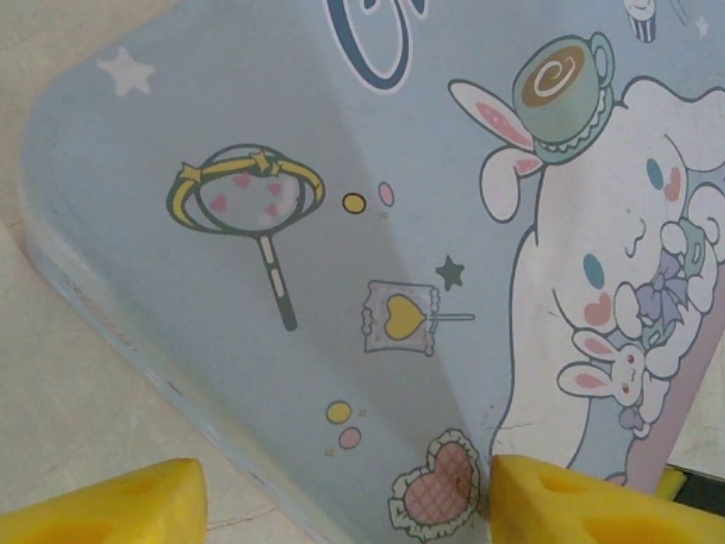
Do you think the point at [491, 502] or the point at [52, 459] is closer to the camera? Looking at the point at [491, 502] and the point at [52, 459], what sits nearer the lens is the point at [491, 502].
What's the range from the camera to the point at [550, 523]? The point at [550, 523] has a depth from the camera of 0.069 meters.
What is the depth value of the point at [279, 435]? Along the camera's viewing axis, the point at [279, 435] is 0.083 meters out.
Could you estimate how far the point at [160, 301] is from the camera? The camera is separated from the point at [160, 301] by 0.077 meters.
I need the actual distance from the point at [279, 435] to the point at [160, 301], not the on-screen one. Taking depth into account, the point at [279, 435] and the point at [160, 301] are 0.027 meters apart.
how far the point at [666, 502] from the point at [550, 523] Taking depth into account, the point at [666, 502] and the point at [550, 523] are 0.018 meters apart.
Please report the distance between the lens and the point at [324, 505]. The distance between the lens and the point at [324, 505] is 0.085 meters.
